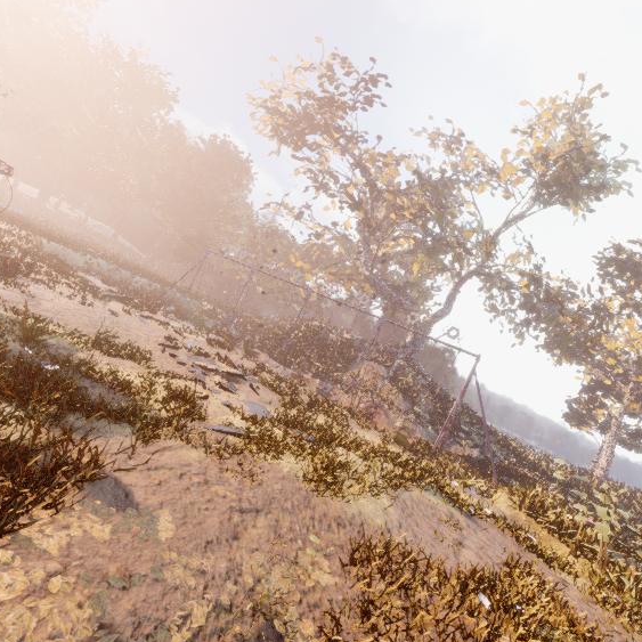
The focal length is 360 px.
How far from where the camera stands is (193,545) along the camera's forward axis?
4.92 metres

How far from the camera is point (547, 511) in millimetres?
14521

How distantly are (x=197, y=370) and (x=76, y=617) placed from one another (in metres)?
11.8

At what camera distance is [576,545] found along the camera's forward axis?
1302 centimetres

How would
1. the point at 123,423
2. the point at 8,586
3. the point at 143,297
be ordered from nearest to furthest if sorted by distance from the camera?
the point at 8,586 < the point at 123,423 < the point at 143,297

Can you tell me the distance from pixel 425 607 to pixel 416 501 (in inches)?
205

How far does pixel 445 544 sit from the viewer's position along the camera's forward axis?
29.7 ft

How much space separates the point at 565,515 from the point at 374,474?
9129 millimetres

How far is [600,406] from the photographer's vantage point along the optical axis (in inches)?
1931

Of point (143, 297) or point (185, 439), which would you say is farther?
point (143, 297)

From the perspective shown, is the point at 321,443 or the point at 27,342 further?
the point at 321,443

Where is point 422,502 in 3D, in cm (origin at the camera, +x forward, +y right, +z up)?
(1083, 297, -532)

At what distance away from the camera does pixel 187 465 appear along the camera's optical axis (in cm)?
681

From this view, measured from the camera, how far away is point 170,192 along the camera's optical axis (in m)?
63.4

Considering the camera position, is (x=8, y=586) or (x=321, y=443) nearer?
(x=8, y=586)

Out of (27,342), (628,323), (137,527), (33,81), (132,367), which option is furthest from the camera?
(33,81)

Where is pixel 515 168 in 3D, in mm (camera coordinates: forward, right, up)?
(34305, 18199, 14299)

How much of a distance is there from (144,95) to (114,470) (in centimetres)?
8477

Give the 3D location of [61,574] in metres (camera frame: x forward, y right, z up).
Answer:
(3.64, -2.61, -2.54)

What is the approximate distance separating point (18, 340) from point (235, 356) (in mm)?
14374

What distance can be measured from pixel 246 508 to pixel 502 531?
9.15 metres

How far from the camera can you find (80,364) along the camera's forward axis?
8.71 m

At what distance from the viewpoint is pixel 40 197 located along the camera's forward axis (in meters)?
67.7
